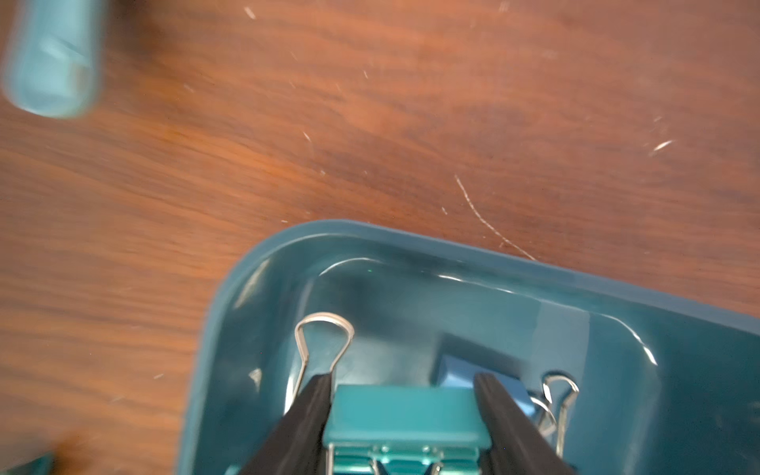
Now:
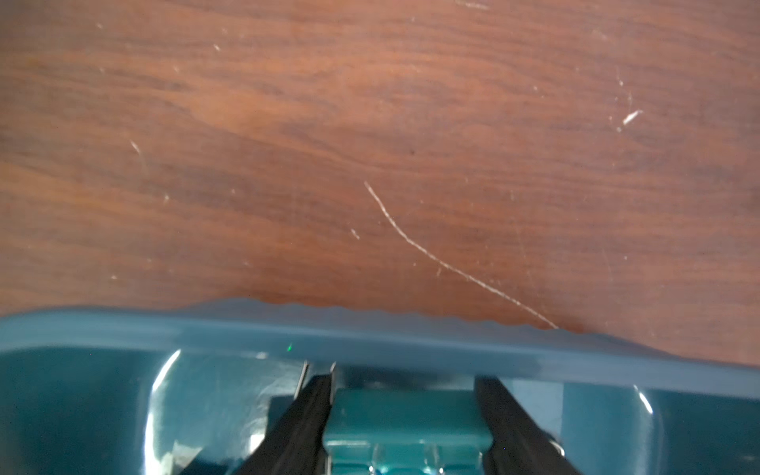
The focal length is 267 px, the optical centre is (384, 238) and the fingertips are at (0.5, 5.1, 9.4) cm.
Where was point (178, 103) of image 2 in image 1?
[337, 110]
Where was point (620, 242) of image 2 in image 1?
[643, 240]
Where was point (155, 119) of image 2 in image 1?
[321, 119]
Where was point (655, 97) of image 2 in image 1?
[684, 132]
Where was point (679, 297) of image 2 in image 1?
[688, 288]
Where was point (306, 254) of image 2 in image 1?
[409, 220]
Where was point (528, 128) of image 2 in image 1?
[579, 147]
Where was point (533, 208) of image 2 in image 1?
[577, 207]
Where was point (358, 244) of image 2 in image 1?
[445, 218]
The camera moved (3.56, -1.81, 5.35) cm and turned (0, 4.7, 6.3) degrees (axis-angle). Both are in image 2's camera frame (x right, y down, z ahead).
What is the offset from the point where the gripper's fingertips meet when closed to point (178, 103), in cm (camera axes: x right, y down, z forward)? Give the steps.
Match in image 1: (337, 110)
Lens distortion: small
With the camera's turn undone = (337, 110) rotated by (0, -4.7, -6.3) degrees = (300, 115)
Shift in x = 300 - 178 = 122 px
Pixels from centre = 300 - 384 = -84 px
Depth = (focal length * move right - pixels from centre * move ahead) / shift = (267 * 3.56 - (-84) * 5.35) / 122 = (950.52 - (-449.4)) / 122 = 1399.92 / 122 = 11.5 cm
Right of the camera ~ -8.9 cm
Down from the camera ~ -5.4 cm
From the fingertips = (right, down, depth) - fingertips = (-8.9, -5.4, 11.5) - (0.5, 5.1, 9.4) = (-9.4, -10.5, 2.1) cm
If I closed now, would that point be between the fingertips? no
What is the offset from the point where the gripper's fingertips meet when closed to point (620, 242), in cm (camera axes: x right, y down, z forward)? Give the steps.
Match in image 1: (643, 240)
Lens distortion: small
With the camera's turn undone = (643, 240) rotated by (0, -4.7, -6.3) degrees = (602, 215)
Shift in y = 215 - 242 = -27 px
Pixels from centre = 215 - 238 = -23 px
Depth = (focal length * move down - pixels from centre * move ahead) / shift = (267 * (-1.81) - (-23) * 5.35) / (-27) = (-483.27 - (-123.05)) / (-27) = -360.22 / (-27) = 13.3 cm
Right of the camera = (x - centre x) * depth / focal length = (620 - 384) * 13.3 / 267 = 11.8 cm
Down from the camera = (y - centre y) * depth / focal length = (242 - 238) * 13.3 / 267 = 0.2 cm
From the fingertips = (right, down, depth) - fingertips = (11.8, 0.2, 13.3) - (0.5, 5.1, 9.4) = (11.3, -4.9, 3.9) cm
If I closed now, would that point be between the fingertips? no
